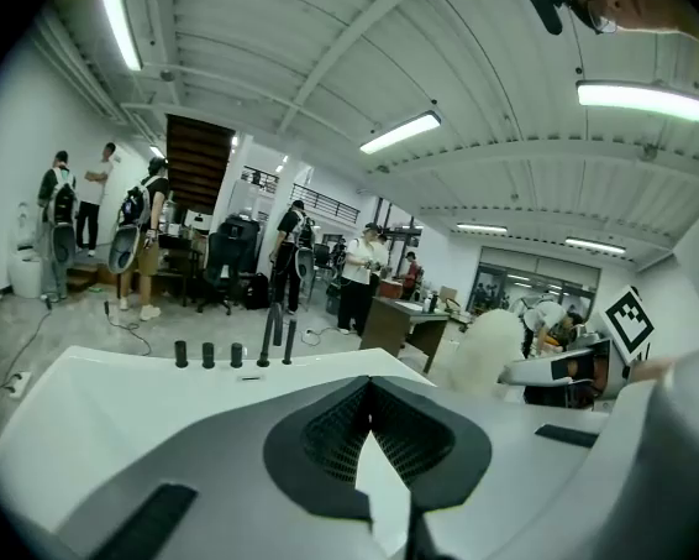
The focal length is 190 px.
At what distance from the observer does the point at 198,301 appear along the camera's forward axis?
2221 millimetres

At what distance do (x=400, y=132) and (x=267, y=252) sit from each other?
2458 mm

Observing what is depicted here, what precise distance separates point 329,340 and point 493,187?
3.491 meters

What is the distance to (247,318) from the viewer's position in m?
2.261

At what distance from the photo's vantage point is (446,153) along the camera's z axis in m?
2.078

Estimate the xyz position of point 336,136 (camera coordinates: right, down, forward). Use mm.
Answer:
(-234, -2211, 2486)

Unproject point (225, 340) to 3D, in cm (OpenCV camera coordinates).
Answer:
(-125.0, 59.2, 164.6)

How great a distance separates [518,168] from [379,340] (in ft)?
9.272

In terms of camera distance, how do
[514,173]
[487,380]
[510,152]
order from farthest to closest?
1. [514,173]
2. [510,152]
3. [487,380]

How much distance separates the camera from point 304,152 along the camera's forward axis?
278.4 cm

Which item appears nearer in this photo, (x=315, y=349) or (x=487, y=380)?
(x=487, y=380)

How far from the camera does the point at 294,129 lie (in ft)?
8.075

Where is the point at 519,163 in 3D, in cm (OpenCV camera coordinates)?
(212.2, -152.5, 160.3)

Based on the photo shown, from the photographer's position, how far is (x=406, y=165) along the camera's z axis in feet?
8.781

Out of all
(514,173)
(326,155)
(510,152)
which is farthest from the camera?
(326,155)

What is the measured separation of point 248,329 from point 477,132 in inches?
136.04

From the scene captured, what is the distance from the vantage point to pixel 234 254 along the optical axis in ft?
6.935

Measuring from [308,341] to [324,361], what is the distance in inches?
54.21

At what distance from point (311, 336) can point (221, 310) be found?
1.258 meters

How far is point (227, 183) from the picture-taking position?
2.514 m

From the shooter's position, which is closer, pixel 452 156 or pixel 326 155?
pixel 452 156

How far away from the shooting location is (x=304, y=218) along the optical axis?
8.085 feet

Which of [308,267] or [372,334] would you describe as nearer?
[372,334]
